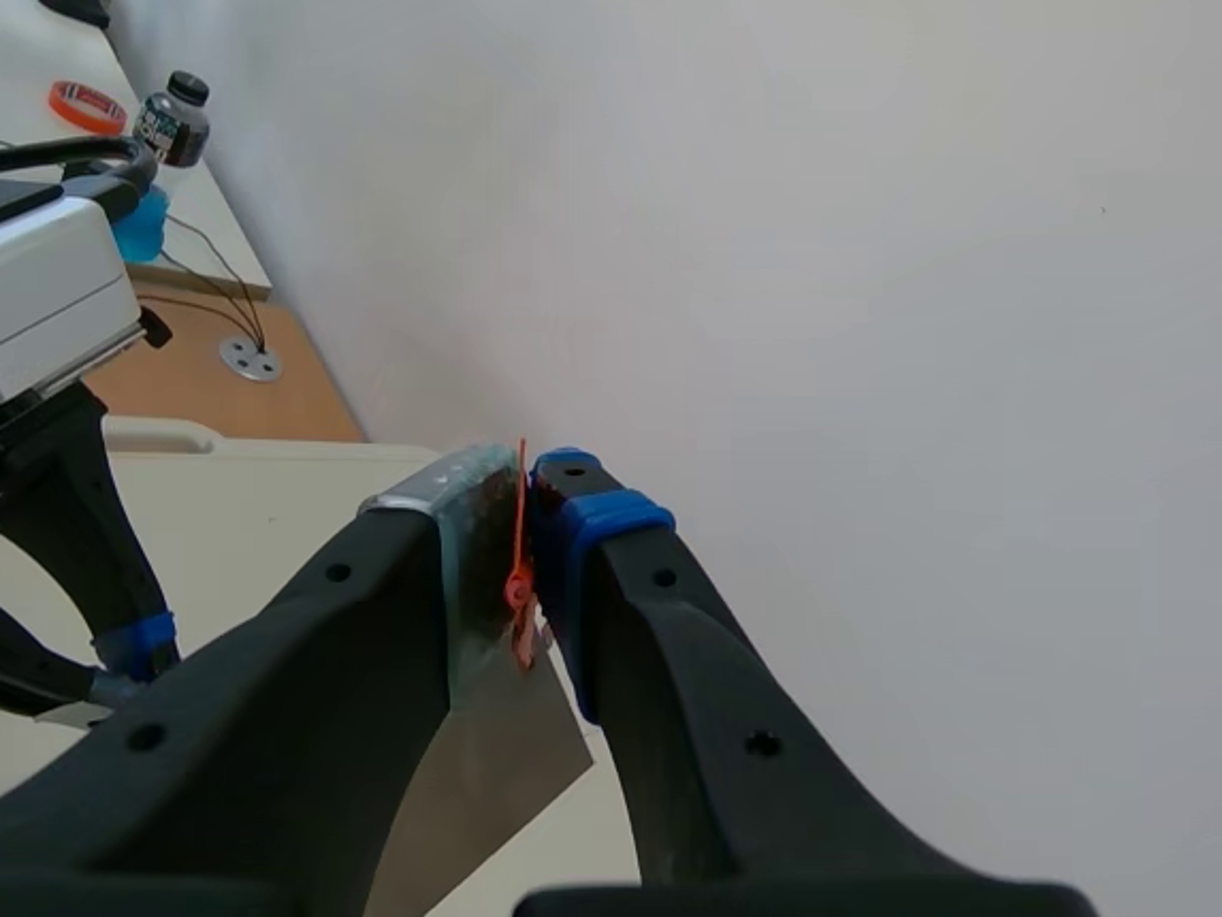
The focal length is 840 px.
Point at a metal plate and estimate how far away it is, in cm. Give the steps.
Location: (261, 367)
Endpoints: (220, 344), (279, 374)
Apparent span = sqrt((279 - 220)^2 + (374 - 344)^2) = 66 px
Real span: about 7.2 cm
Distance from the camera = focal length * real span / apparent span = 840 * 7.2 / 66 = 91.6 cm
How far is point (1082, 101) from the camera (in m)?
0.541
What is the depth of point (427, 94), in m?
0.934
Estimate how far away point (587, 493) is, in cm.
10.8
